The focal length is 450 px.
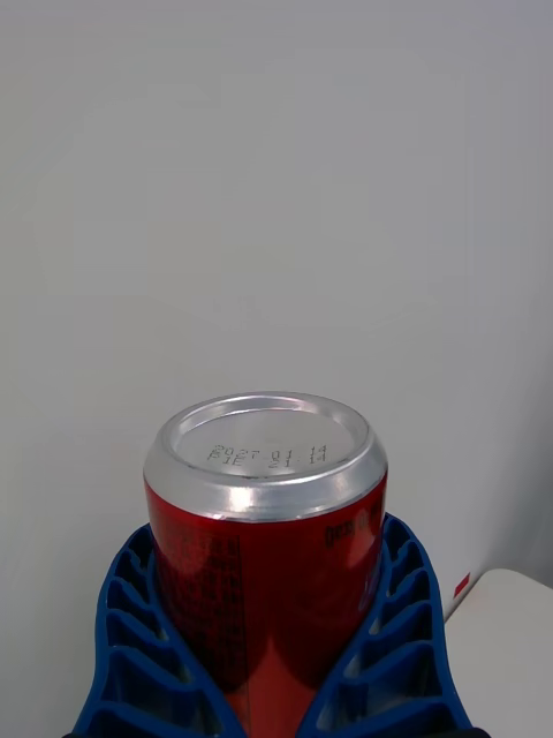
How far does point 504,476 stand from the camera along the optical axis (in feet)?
2.012

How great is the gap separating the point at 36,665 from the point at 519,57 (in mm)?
556

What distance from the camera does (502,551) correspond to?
2.272 feet

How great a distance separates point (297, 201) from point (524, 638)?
60.9cm

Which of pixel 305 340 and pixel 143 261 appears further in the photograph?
pixel 305 340

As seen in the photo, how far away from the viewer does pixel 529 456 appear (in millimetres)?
657

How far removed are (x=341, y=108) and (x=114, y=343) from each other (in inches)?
7.70

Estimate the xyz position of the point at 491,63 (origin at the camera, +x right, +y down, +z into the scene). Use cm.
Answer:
(17.6, -24.9, 36.4)

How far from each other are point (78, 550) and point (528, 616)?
62.5 cm

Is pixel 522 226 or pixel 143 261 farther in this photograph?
pixel 522 226

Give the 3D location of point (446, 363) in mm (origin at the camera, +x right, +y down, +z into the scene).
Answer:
(163, -7, 428)

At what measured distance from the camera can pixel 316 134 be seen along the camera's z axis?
263mm

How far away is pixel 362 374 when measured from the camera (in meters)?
0.342

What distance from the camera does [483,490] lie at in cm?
57.5

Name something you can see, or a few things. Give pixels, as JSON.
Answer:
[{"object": "can", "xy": [265, 542]}]

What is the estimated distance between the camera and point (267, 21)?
0.224 metres

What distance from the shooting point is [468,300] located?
0.431m

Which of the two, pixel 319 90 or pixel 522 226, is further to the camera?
pixel 522 226
